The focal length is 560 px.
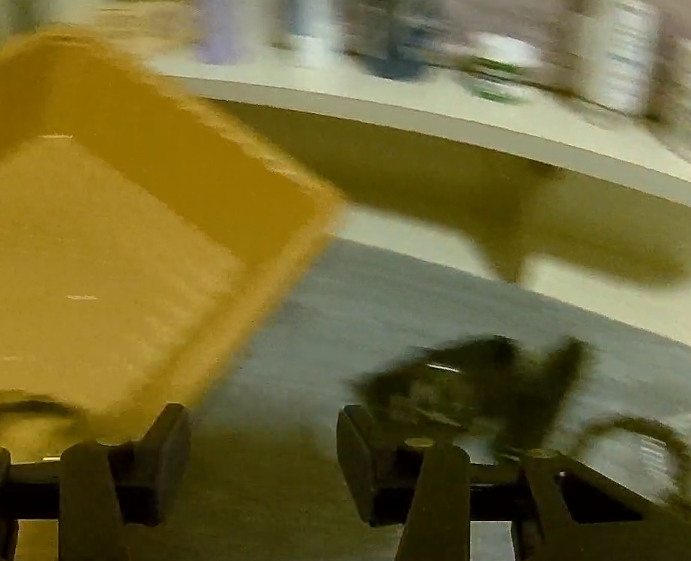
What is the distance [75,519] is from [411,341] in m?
0.220

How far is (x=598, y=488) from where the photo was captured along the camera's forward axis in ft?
0.257

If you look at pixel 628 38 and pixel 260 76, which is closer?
pixel 628 38

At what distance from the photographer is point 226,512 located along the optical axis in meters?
0.192

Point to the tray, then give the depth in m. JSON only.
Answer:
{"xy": [23, 213], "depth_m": 0.266}

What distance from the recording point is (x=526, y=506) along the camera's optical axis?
7.9cm

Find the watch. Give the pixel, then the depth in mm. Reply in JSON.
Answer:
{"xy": [460, 378], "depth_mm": 218}

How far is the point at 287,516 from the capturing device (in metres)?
0.193

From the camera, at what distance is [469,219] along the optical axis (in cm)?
37.7

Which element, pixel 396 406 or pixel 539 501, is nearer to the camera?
pixel 539 501

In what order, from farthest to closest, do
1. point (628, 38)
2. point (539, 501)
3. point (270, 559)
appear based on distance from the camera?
point (628, 38)
point (270, 559)
point (539, 501)

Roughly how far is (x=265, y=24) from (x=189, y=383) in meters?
0.277

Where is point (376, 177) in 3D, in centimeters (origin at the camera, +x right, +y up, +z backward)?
(2.3, 7.4, -40.2)

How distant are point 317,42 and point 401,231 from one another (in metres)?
0.130

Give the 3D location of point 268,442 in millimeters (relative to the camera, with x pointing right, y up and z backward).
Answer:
(-30, -66, -220)

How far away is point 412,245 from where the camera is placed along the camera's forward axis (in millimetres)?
352

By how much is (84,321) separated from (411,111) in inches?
7.59

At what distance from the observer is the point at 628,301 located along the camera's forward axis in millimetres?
315

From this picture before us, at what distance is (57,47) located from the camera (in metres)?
0.278
